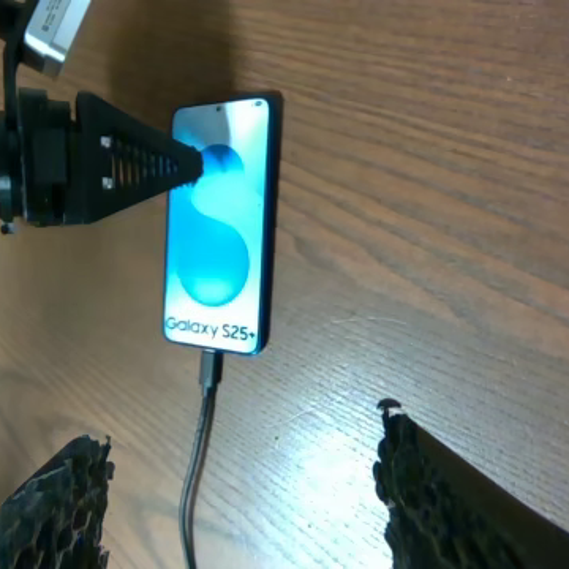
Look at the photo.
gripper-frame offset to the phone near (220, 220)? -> left 0.004 meters, then down 0.028 meters, then forward 0.240 meters
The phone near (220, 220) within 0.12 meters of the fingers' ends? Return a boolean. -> false
